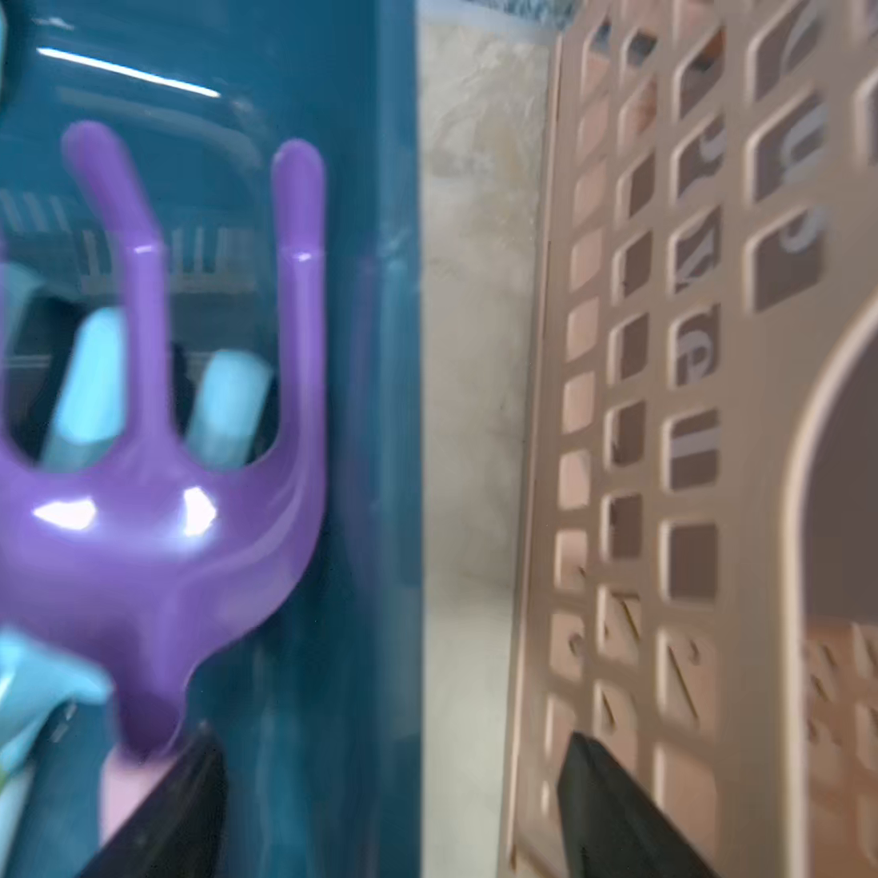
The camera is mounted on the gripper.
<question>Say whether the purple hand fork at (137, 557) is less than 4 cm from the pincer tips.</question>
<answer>No.</answer>
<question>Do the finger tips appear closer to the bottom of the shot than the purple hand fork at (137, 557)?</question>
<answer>Yes.</answer>
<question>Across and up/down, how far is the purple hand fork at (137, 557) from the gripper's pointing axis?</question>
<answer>5.0 cm to the left and 2.9 cm up.</answer>
